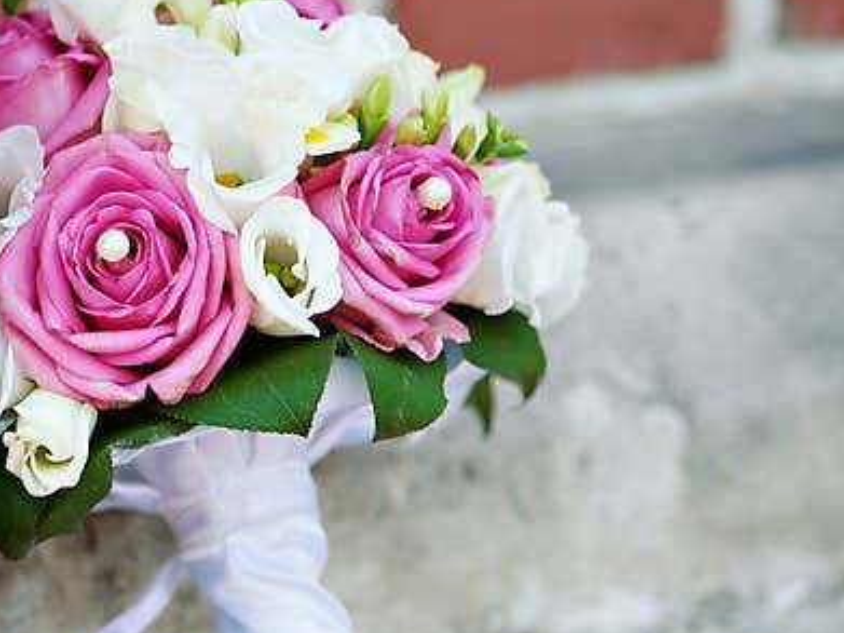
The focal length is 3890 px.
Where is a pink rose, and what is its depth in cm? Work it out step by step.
Location: (119, 279)
Edge pixels: (89, 141), (143, 396)
Span in the image = √((143 − 89)² + (396 − 141)²) = 261 px
Real span ≈ 7.5 cm
Distance from the camera = focal length × real span / span in the image = 3890 × 7.5 / 261 = 111.8 cm
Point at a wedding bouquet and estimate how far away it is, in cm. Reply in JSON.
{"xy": [236, 294], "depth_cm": 111.7}
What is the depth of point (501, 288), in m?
1.171
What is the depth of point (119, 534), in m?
1.272
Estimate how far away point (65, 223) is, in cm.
111.8
